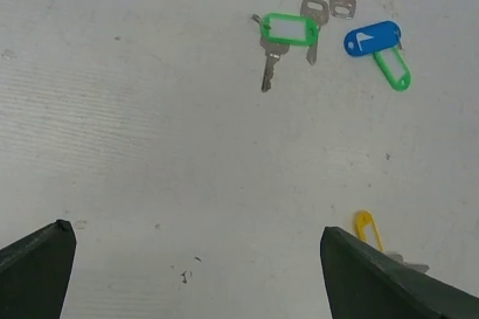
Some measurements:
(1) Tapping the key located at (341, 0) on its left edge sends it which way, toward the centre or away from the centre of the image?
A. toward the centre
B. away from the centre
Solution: B
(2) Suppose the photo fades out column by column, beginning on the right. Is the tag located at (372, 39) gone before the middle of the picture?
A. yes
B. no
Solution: A
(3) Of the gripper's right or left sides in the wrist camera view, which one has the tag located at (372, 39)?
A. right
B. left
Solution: A
